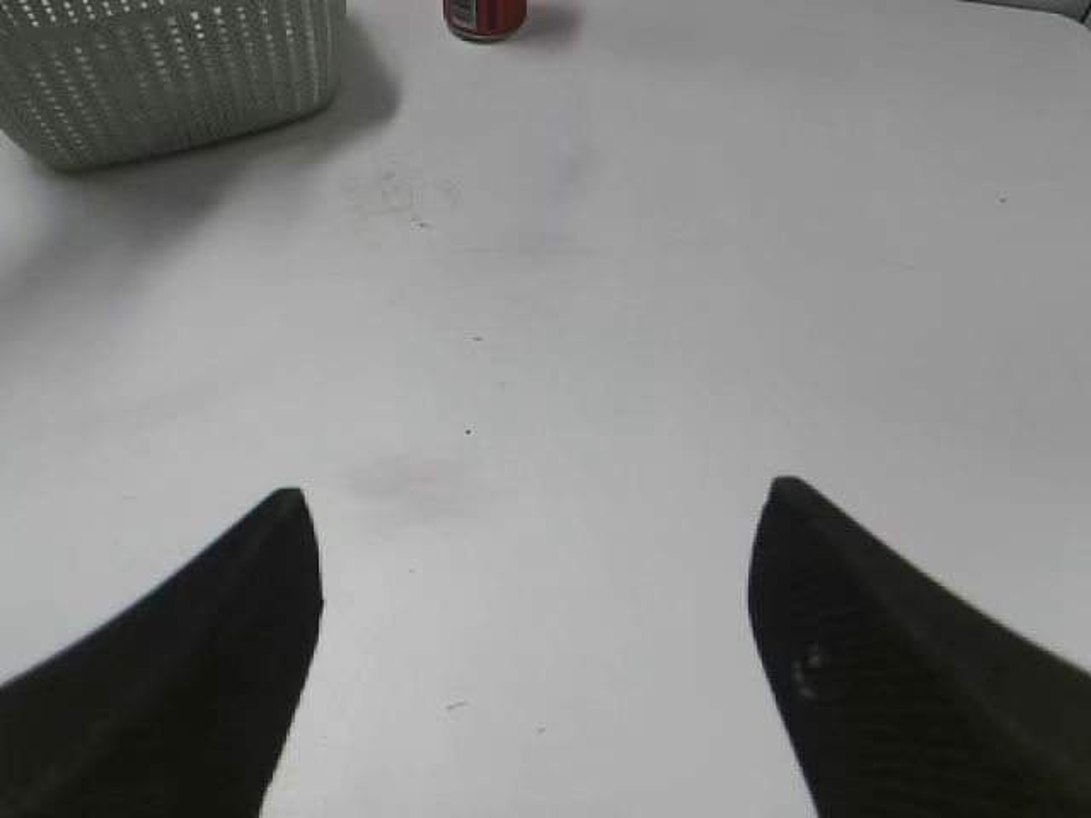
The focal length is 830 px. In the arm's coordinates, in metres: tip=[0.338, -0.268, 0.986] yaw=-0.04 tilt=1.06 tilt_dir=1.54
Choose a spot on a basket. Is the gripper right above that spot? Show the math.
Basket: pixel (173, 75)
Spot straight below the gripper: (545, 804)
Error right in the picture ~ -0.179 m
Error up in the picture ~ 0.319 m
Picture right, in the arm's axes = (cos(yaw), sin(yaw)) = (cos(-0.04), sin(-0.04)) = (0.999, -0.040)
Picture up, in the arm's axes = (-sin(yaw), cos(yaw)) = (0.040, 0.999)
Move = error right * picture right + error up * picture up = -0.179 * (0.999, -0.040) + 0.319 * (0.040, 0.999) = (-0.166, 0.326) m
Target = tip + move = (0.338, -0.268) + (-0.166, 0.326) = (0.172, 0.058) m
Distance to move = sqrt((-0.166)**2 + 0.326**2) = 0.366 m
Lined up (within 0.02 m)? 0.366 >= 0.02, so no
